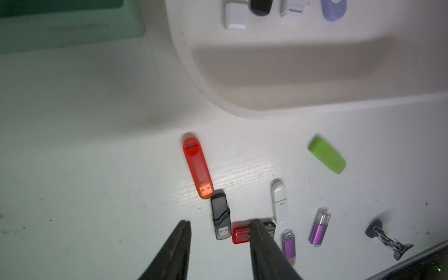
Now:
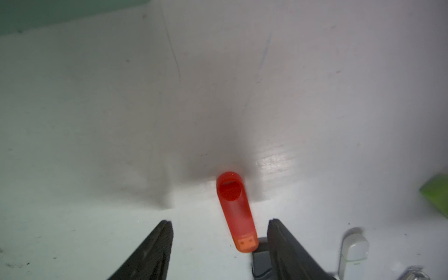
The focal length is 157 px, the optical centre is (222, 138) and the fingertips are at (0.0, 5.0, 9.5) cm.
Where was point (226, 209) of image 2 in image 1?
[190, 162]
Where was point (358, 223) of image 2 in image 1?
[278, 174]
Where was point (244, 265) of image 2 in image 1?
[207, 214]
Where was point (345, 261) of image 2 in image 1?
[274, 203]
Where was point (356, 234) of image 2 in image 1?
[277, 182]
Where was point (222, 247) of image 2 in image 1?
[189, 199]
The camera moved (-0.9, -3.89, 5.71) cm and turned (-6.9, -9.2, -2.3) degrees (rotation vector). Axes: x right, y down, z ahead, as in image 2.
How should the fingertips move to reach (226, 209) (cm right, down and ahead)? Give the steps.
In image 1: (190, 162)
Lens distortion: small
Corrected for the turn = (190, 162) rotated by (6.9, 9.2, 2.3) degrees = (215, 142)
Disparity in y = 142 - 209 = -67 px
Pixels from centre = 142 - 138 = 4 px
Depth = (focal length × move down - pixels from centre × move ahead) / disparity = (157 × (-3.89) - 4 × 5.71) / (-67) = (-610.73 - 22.84) / (-67) = -633.57 / (-67) = 9.5 cm
Right of the camera ≈ 0.2 cm
Down from the camera ≈ 4.0 cm
From the fingertips = (right, down, depth) - fingertips = (0.2, 4.0, 9.5) - (0.0, 5.0, 9.5) = (0.2, -1.0, 0.0) cm
Would closing now pinch that exact spot? yes
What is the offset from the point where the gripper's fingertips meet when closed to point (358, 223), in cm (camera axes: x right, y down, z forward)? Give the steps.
In image 1: (278, 174)
Lens distortion: small
Corrected for the turn = (278, 174) rotated by (6.9, 9.2, 2.3) degrees = (306, 159)
Disparity in y = 159 - 223 = -64 px
Pixels from centre = 159 - 138 = 21 px
Depth = (focal length × move down - pixels from centre × move ahead) / disparity = (157 × (-3.89) - 21 × 5.71) / (-64) = (-610.73 - 119.91) / (-64) = -730.64 / (-64) = 11.4 cm
Right of the camera ≈ 10.0 cm
Down from the camera ≈ 5.8 cm
From the fingertips = (right, down, depth) - fingertips = (10.0, 5.8, 11.4) - (0.0, 5.0, 9.5) = (10.0, 0.8, 1.9) cm
Would closing now pinch that exact spot? no
